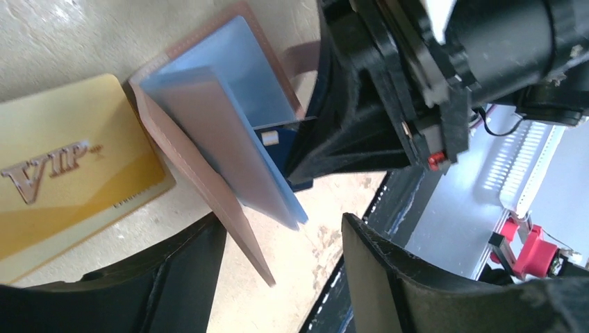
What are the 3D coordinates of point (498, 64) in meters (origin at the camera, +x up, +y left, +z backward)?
(0.038, -0.072, -0.107)

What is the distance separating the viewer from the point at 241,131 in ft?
0.422

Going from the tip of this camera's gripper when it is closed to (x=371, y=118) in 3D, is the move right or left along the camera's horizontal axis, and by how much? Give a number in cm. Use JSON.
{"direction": "right", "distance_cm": 4.2}

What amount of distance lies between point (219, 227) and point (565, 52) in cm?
14.7

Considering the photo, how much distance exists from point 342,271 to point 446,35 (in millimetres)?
285

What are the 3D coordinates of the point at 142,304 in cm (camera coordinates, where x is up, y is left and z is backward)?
(-3.0, 3.4, -6.5)

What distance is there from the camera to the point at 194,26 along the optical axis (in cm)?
16.6

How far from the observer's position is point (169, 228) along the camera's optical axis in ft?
0.623

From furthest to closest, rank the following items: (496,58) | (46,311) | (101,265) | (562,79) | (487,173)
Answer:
(487,173)
(562,79)
(101,265)
(496,58)
(46,311)

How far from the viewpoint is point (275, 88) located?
0.655ft

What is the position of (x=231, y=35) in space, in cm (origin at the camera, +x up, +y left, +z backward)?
(7.9, 4.0, -17.4)

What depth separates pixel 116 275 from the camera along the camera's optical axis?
70 mm

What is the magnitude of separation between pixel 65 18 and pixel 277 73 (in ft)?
0.378

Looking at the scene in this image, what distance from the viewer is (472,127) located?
442 millimetres

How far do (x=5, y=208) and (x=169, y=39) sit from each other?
0.346 feet

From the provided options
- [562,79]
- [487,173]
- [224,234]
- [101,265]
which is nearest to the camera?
[224,234]

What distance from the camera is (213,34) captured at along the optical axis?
0.169 metres

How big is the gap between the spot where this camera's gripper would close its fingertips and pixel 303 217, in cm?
1.8

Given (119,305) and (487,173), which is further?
(487,173)

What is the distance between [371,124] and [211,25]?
0.356ft

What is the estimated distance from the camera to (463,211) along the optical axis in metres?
0.528

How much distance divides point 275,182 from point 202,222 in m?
0.040

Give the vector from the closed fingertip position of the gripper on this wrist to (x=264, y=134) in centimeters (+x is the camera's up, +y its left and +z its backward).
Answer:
(4.3, 1.0, -1.2)

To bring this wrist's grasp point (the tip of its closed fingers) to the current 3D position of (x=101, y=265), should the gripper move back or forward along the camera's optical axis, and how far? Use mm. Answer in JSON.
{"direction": "forward", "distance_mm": 21}

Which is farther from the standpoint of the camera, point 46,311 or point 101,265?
point 101,265

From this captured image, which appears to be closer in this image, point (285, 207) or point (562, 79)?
point (285, 207)

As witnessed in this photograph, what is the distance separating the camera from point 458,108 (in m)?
0.106
